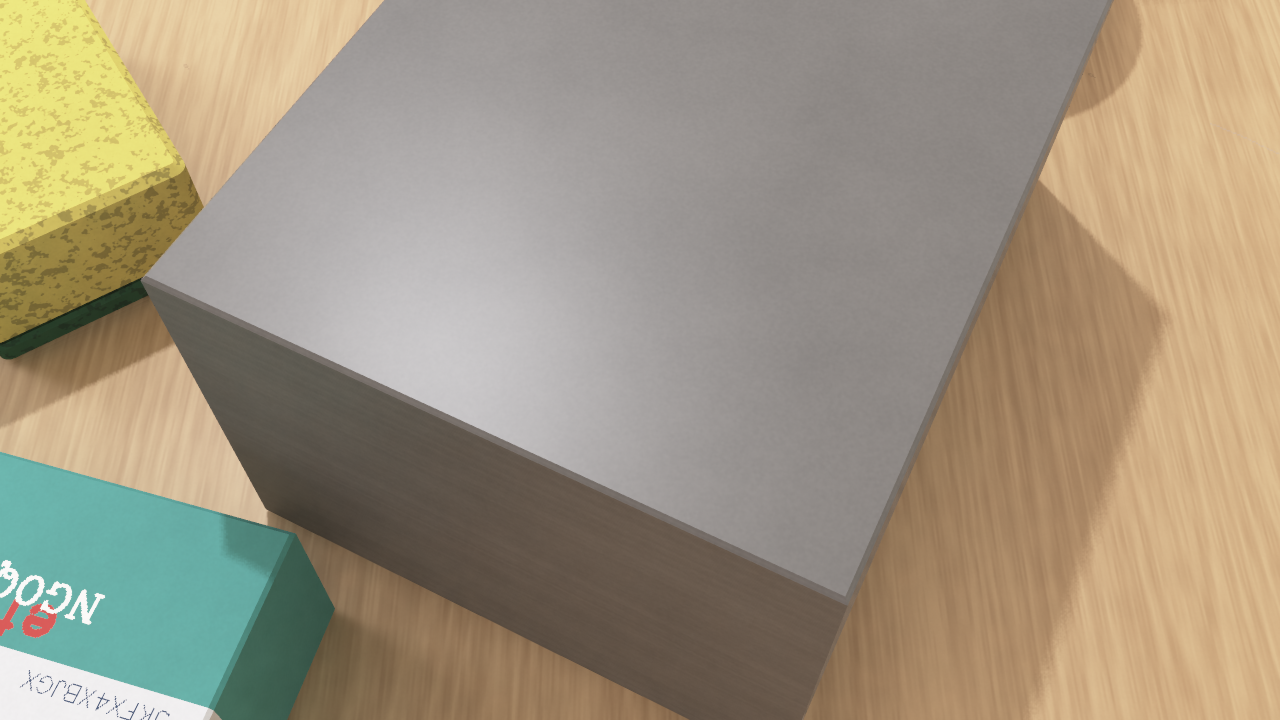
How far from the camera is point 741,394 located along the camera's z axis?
199 mm

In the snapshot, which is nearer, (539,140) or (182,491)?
(539,140)

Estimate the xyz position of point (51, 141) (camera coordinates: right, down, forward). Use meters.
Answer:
(-0.133, -0.050, 0.292)

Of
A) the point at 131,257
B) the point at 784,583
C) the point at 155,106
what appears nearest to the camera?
the point at 784,583

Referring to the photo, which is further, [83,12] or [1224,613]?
[83,12]

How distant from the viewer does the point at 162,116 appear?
1.130ft

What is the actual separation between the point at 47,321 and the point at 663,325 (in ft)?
0.57

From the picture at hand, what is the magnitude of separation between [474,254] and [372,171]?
0.03 meters

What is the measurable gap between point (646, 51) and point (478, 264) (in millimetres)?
56

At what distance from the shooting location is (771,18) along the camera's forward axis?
242mm

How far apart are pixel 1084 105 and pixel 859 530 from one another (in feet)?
0.68

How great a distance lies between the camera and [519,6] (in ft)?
0.80

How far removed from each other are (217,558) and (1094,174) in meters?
0.24

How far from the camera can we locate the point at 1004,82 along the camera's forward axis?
0.23m

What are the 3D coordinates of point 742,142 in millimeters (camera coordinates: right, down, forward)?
(18, -38, 226)

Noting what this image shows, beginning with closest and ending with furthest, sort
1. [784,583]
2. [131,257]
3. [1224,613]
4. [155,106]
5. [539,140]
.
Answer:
[784,583] → [539,140] → [1224,613] → [131,257] → [155,106]

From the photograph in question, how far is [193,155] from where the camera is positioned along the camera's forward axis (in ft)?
1.11

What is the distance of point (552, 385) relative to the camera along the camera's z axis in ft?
0.65

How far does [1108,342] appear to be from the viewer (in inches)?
12.19

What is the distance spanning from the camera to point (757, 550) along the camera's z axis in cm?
18.5

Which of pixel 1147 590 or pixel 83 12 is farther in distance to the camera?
pixel 83 12

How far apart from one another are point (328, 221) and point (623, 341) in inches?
2.16

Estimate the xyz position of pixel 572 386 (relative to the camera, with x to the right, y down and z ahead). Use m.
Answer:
(-0.010, 0.004, 0.199)
